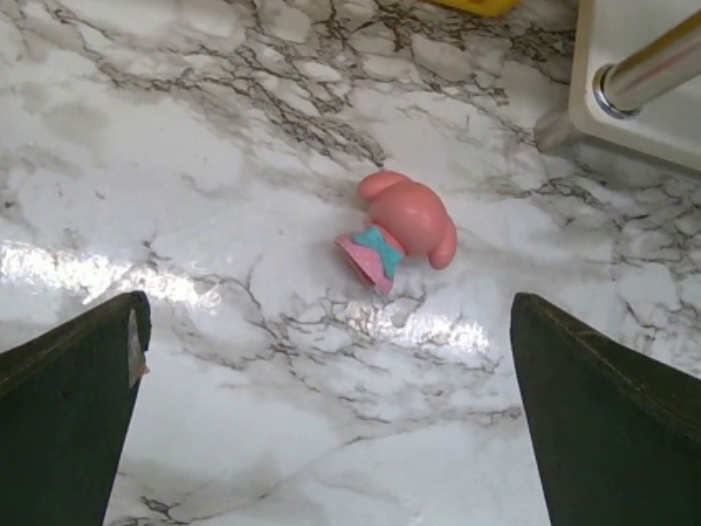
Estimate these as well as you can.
Q: How far does the teal bow located at <384, 242> lie from the point of view of this shot?
[A] 160 millimetres
[B] 320 millimetres
A: B
Q: How far off is the spot at <124, 425> from whoever took this picture?
[A] 138 millimetres
[B] 67 millimetres
[C] 285 millimetres
A: A
Q: Which is nearer to us in this shot, the spot at <637, 229> or the spot at <75, 450>?
[A] the spot at <75, 450>
[B] the spot at <637, 229>
A: A
Q: i need the depth for the spot at <371, 2>
[A] 373 millimetres
[B] 758 millimetres
[C] 184 millimetres
A: A
Q: Okay, the spot at <268, 498> versus the spot at <609, 229>: which one's closer to the camera?
[A] the spot at <268, 498>
[B] the spot at <609, 229>
A: A
Q: the depth at the spot at <612, 470>?
[A] 94 millimetres
[B] 50 millimetres
[C] 179 millimetres
A: A
